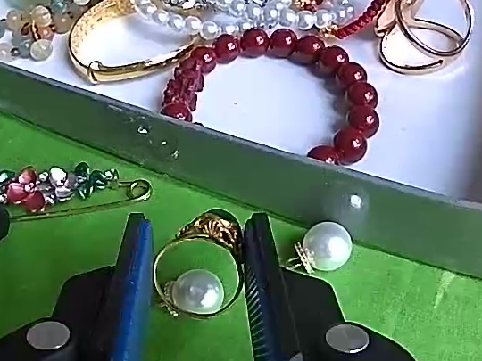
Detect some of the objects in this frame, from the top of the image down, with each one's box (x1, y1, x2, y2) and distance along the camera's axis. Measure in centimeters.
1. red bead bracelet: [161, 28, 379, 165]; 20.1 cm
2. pearl earring: [295, 221, 353, 273]; 14.1 cm

